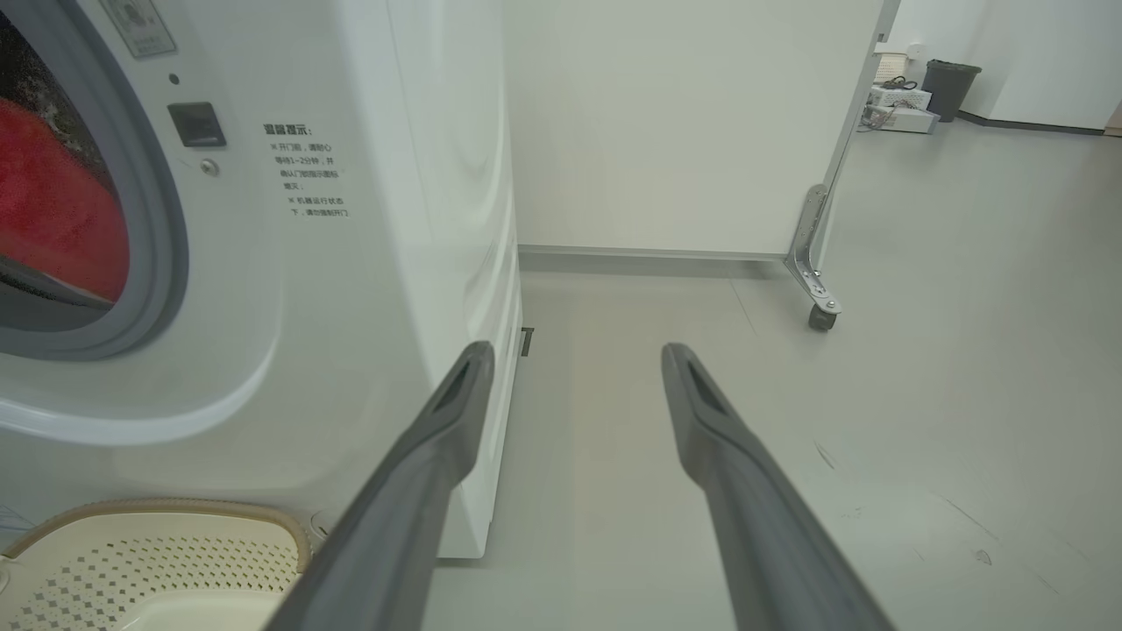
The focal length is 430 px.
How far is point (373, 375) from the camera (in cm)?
27.1
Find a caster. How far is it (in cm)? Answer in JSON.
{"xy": [824, 318], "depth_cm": 76.5}
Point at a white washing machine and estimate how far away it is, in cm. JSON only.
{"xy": [235, 336], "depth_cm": 27.2}
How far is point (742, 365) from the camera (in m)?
0.707
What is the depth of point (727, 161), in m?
0.756
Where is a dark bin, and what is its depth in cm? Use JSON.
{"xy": [948, 80], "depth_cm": 210.8}
